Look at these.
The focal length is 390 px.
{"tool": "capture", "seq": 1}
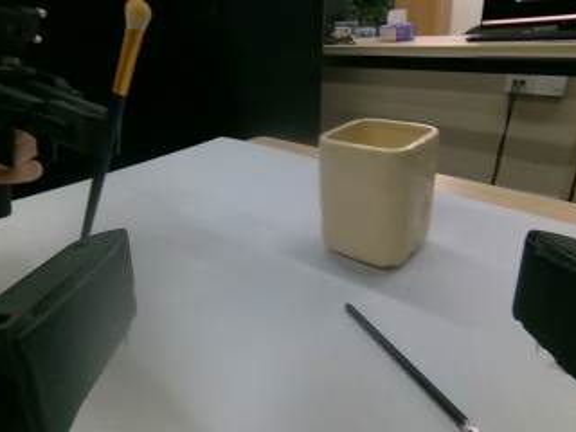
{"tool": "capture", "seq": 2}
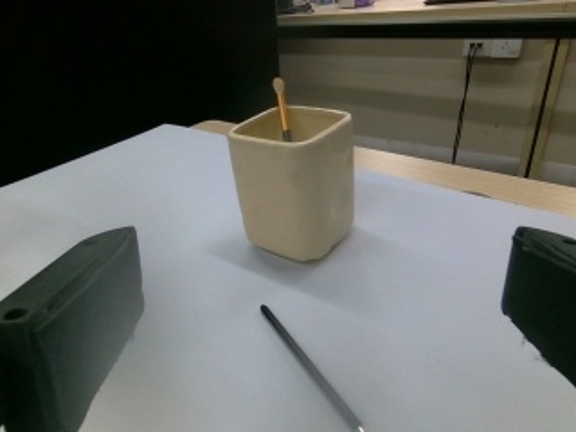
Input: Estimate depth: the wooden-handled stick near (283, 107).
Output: roughly 13.6 inches
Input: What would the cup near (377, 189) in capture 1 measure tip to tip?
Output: roughly 5.4 inches
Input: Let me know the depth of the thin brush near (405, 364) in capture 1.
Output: roughly 9.6 inches
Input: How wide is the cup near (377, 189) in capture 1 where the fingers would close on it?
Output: roughly 3.7 inches
